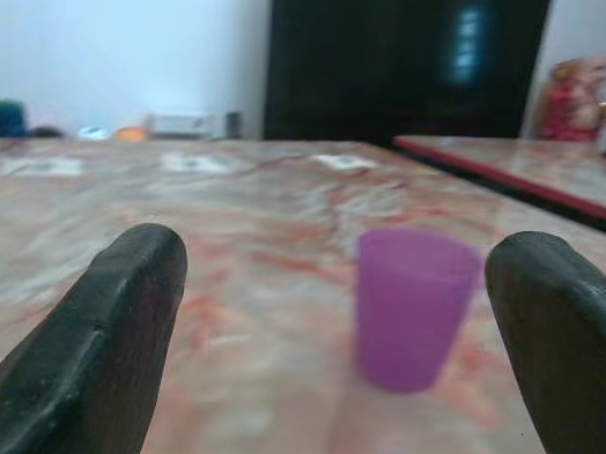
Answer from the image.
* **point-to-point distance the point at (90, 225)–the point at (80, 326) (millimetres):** 452
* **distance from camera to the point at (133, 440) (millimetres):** 74
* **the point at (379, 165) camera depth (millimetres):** 876
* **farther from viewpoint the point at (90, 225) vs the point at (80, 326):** point at (90, 225)
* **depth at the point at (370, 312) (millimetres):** 262
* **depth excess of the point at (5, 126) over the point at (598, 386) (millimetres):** 797
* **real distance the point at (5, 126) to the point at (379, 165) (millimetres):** 701
